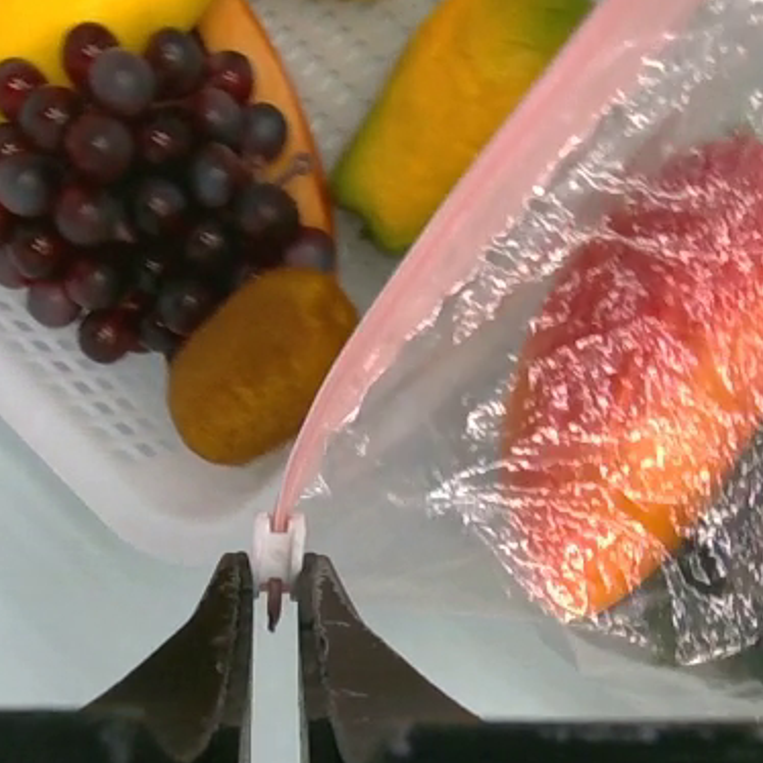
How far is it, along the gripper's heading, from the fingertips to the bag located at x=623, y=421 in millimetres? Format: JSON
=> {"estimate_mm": 50}
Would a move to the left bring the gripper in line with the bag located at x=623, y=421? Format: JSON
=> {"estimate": false}
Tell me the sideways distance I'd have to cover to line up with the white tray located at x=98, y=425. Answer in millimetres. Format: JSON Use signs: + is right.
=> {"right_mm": -59}
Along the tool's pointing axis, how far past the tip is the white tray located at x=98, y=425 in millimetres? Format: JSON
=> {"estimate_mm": 96}
